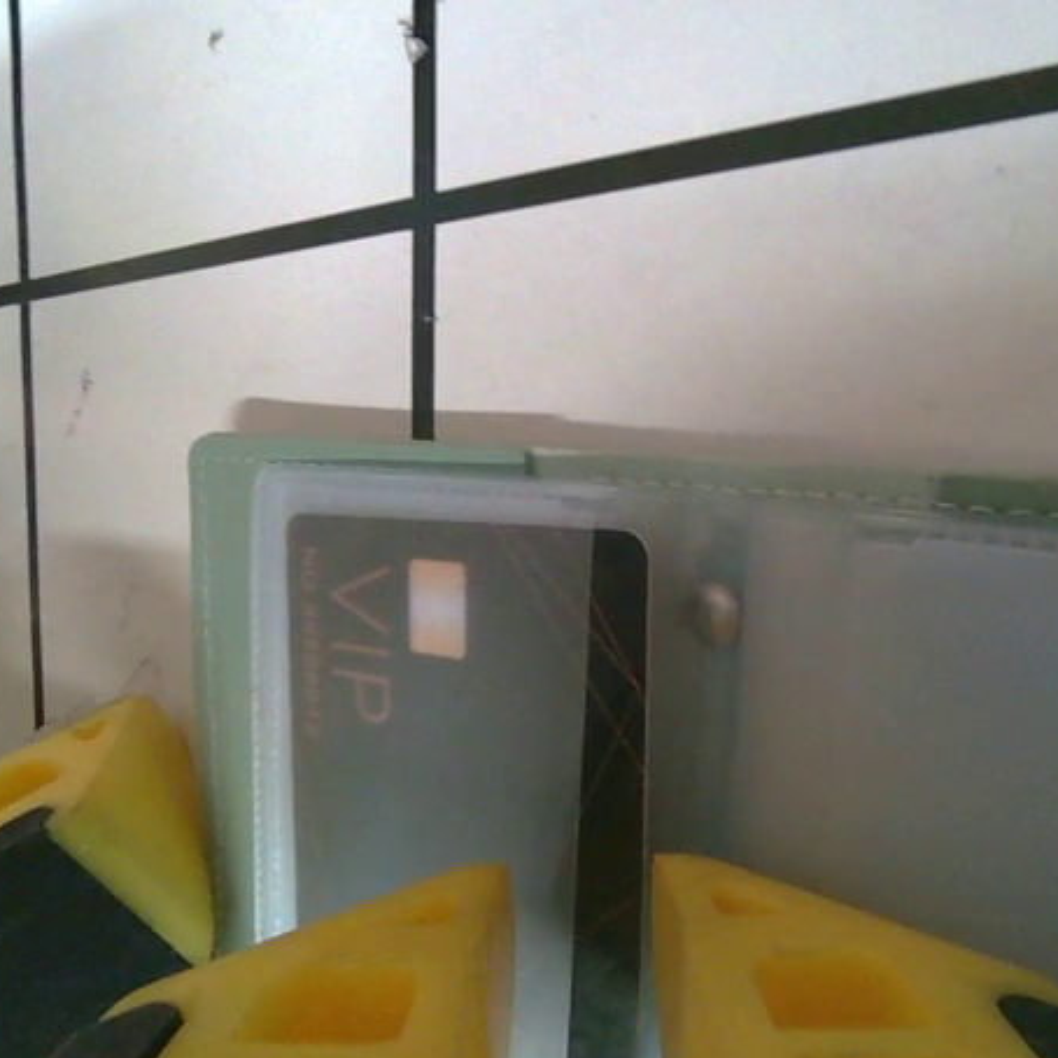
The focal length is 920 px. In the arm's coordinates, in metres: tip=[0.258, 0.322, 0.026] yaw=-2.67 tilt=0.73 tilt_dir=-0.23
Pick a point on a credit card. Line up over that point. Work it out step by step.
Credit card: at (448, 702)
Where the gripper would land: (639, 874)
Error right in the picture ≈ -0.026 m
Error up in the picture ≈ 0.017 m
Picture right, in the arm's axes = (cos(yaw), sin(yaw)) = (cos(-2.67), sin(-2.67)) = (-0.891, -0.454)
Picture up, in the arm's axes = (-sin(yaw), cos(yaw)) = (0.454, -0.891)
Move = error right * picture right + error up * picture up = -0.026 * (-0.891, -0.454) + 0.017 * (0.454, -0.891) = (0.031, -0.003) m
New position = tip + move = (0.258, 0.322) + (0.031, -0.003) = (0.289, 0.319) m
Length of the move = sqrt(0.031^2 + (-0.003)^2) = 0.031 m
Lined up already (within 0.02 m)? 0.031 >= 0.02, so no
